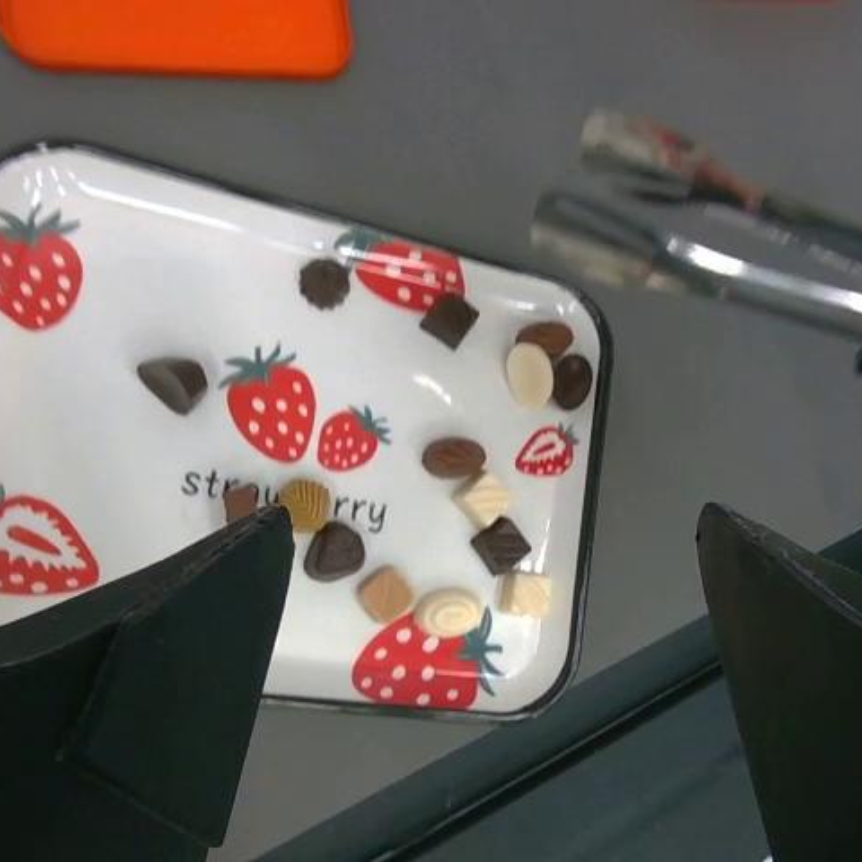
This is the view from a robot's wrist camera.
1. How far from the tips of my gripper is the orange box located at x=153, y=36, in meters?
0.387 m
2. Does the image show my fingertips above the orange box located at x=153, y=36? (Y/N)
N
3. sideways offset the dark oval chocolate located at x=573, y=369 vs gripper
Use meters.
right: 0.049 m
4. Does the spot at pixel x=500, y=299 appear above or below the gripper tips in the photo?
above
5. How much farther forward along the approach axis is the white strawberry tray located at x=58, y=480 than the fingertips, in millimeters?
118 mm
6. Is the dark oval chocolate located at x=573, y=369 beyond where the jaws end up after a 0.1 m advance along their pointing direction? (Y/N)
Y
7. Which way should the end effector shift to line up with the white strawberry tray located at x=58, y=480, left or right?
left
